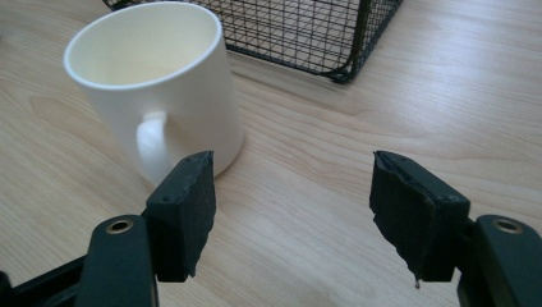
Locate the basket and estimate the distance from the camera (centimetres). (301, 32), 30.0 centimetres
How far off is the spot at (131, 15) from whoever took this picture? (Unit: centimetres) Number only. 16.4
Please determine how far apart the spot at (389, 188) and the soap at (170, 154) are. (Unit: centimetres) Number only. No soap in this image
